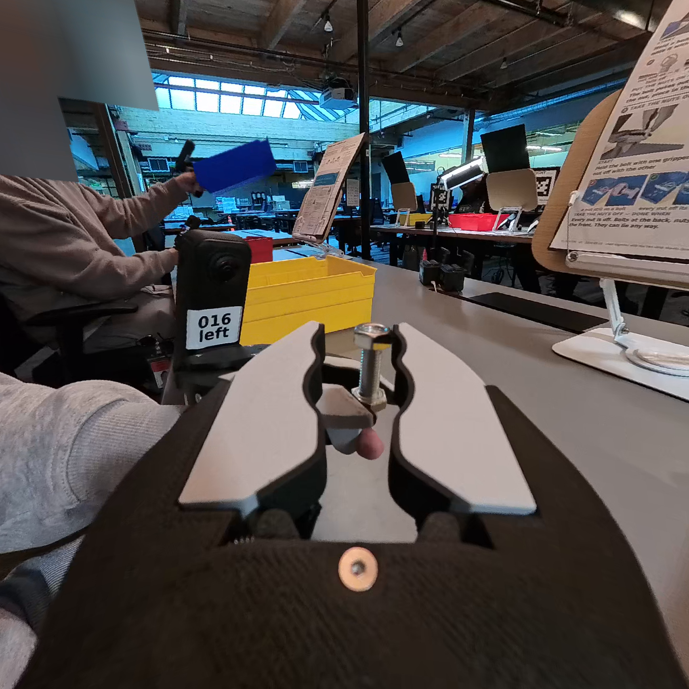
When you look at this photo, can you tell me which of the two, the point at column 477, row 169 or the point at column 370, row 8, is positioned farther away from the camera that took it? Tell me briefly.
It's the point at column 370, row 8.
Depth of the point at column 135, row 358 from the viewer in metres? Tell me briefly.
The camera is 1.00 meters from the point at column 135, row 358.
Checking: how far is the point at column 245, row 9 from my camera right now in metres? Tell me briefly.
4.37 meters, roughly.
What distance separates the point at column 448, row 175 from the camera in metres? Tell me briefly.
It's roughly 2.21 meters from the lens.
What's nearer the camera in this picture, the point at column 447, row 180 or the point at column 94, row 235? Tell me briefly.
The point at column 94, row 235 is closest.
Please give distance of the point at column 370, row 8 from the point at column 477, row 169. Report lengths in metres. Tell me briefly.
About 4.21 meters apart.
